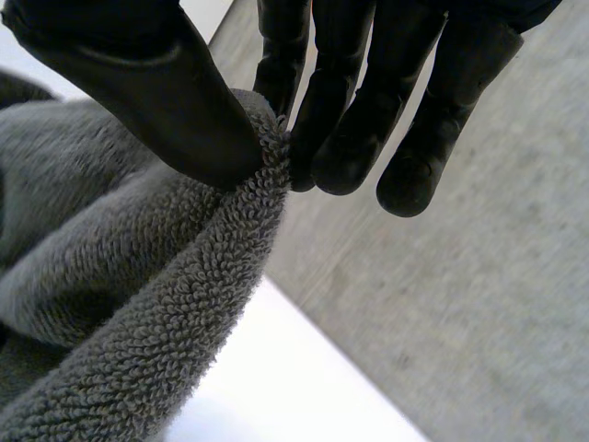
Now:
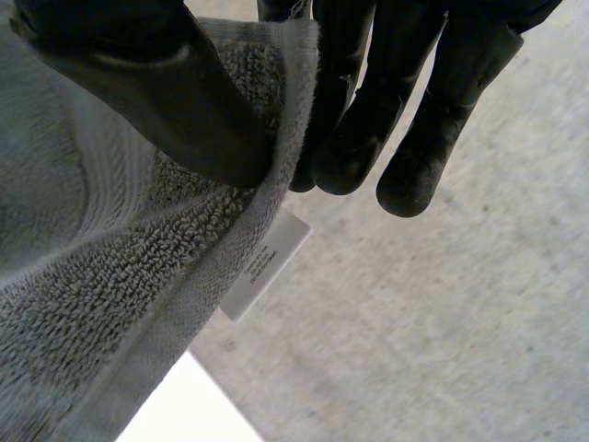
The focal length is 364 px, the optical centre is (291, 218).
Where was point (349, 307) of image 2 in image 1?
[559, 311]
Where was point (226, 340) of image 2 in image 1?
[401, 355]
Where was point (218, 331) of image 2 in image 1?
[390, 344]
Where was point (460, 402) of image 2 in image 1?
out of view
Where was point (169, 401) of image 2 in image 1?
[359, 428]
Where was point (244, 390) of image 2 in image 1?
[429, 414]
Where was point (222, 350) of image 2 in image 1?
[396, 367]
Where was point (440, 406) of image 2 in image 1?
out of view
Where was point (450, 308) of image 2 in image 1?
out of view
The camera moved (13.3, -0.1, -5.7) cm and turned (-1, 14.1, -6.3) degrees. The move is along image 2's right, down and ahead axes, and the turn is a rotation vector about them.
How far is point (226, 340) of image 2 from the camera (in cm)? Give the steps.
In image 1: (401, 355)
Lens distortion: small
With the camera's turn undone = (401, 355) rotated by (1, -14.1, 6.3) degrees = (294, 349)
Disparity in x = 294 - 226 = 68 px
Pixels from centre = 294 - 291 = 3 px
Depth = (focal length * move right - pixels from centre * move ahead) / disparity = (364 * 13.3 - 3 * (-5.7)) / 68 = (4841.2 - (-17.1)) / 68 = 4858.3 / 68 = 71.4 cm
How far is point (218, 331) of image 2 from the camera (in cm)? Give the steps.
In image 1: (390, 344)
Lens distortion: small
With the camera's turn undone = (390, 344) rotated by (1, -14.1, 6.3) degrees = (285, 338)
Disparity in x = 285 - 218 = 67 px
Pixels from centre = 285 - 291 = -6 px
Depth = (focal length * move right - pixels from centre * move ahead) / disparity = (364 * 13.3 - (-6) * (-5.7)) / 67 = (4841.2 - 34.2) / 67 = 4807 / 67 = 71.7 cm
